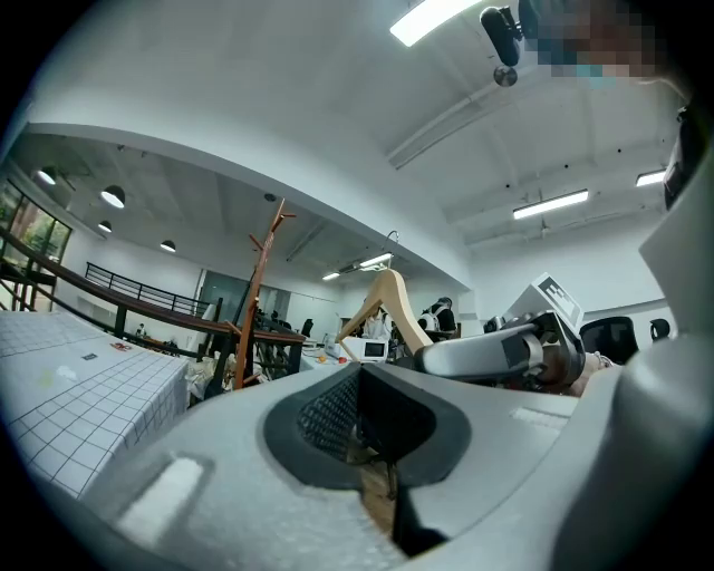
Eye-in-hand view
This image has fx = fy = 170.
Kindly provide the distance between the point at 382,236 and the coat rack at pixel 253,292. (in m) 1.49
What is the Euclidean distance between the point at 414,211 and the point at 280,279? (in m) 4.71
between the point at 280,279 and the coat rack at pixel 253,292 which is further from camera point at 280,279
